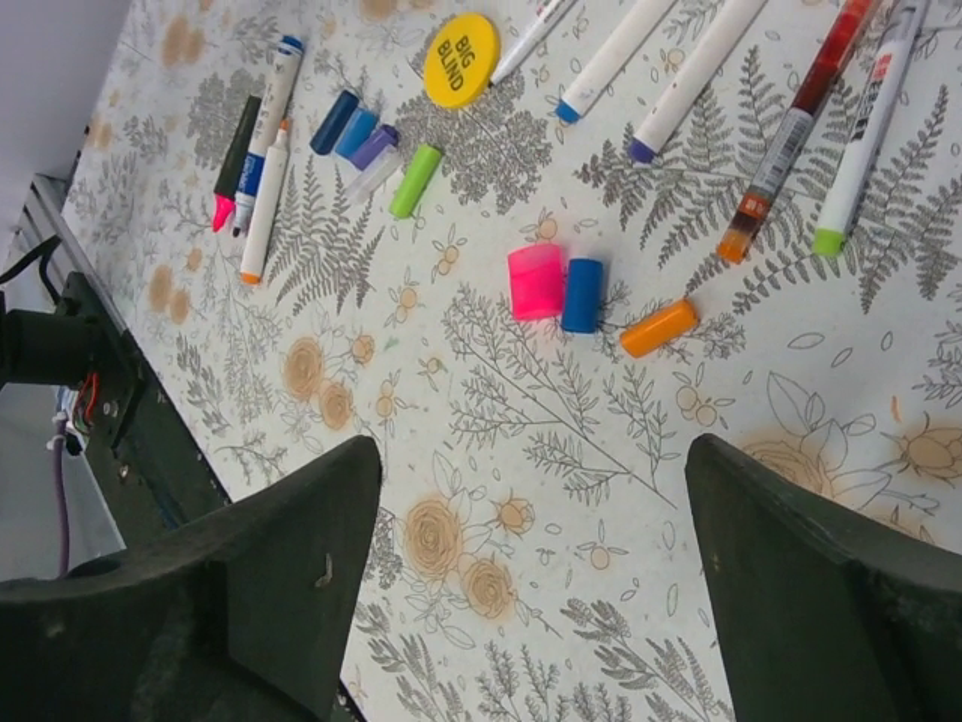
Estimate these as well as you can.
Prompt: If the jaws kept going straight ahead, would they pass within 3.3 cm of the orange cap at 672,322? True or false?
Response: false

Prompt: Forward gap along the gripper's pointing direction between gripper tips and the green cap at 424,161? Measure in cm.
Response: 22 cm

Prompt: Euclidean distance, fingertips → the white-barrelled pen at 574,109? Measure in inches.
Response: 8 in

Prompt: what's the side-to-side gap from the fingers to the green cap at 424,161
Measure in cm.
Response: left by 6 cm

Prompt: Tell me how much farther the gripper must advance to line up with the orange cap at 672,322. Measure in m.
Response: 0.10 m

